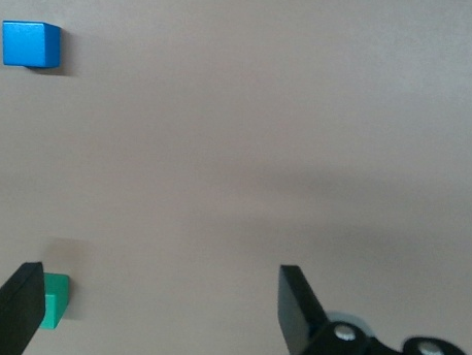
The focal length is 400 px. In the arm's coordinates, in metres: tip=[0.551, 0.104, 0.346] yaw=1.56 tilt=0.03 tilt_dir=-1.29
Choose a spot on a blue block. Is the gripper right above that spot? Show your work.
Blue block: pixel (30, 42)
Where the gripper would land: (187, 142)
Error right in the picture ~ -0.178 m
Error up in the picture ~ 0.124 m
Picture right, in the arm's axes = (cos(yaw), sin(yaw)) = (cos(1.56), sin(1.56)) = (0.011, 1.000)
Picture up, in the arm's axes = (-sin(yaw), cos(yaw)) = (-1.000, 0.011)
Move = error right * picture right + error up * picture up = -0.178 * (0.011, 1.000) + 0.124 * (-1.000, 0.011) = (-0.126, -0.177) m
New position = tip + move = (0.551, 0.104) + (-0.126, -0.177) = (0.425, -0.073) m
Distance to move = sqrt((-0.126)**2 + (-0.177)**2) = 0.217 m
Lined up (within 0.02 m)? 0.217 >= 0.02, so no
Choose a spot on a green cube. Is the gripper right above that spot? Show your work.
Green cube: pixel (56, 282)
Where the gripper would land: (187, 142)
Error right in the picture ~ -0.177 m
Error up in the picture ~ -0.185 m
Picture right, in the arm's axes = (cos(yaw), sin(yaw)) = (cos(1.56), sin(1.56)) = (0.011, 1.000)
Picture up, in the arm's axes = (-sin(yaw), cos(yaw)) = (-1.000, 0.011)
Move = error right * picture right + error up * picture up = -0.177 * (0.011, 1.000) + (-0.185) * (-1.000, 0.011) = (0.183, -0.179) m
New position = tip + move = (0.551, 0.104) + (0.183, -0.179) = (0.734, -0.075) m
Distance to move = sqrt(0.183**2 + (-0.179)**2) = 0.256 m
Lined up (within 0.02 m)? 0.256 >= 0.02, so no
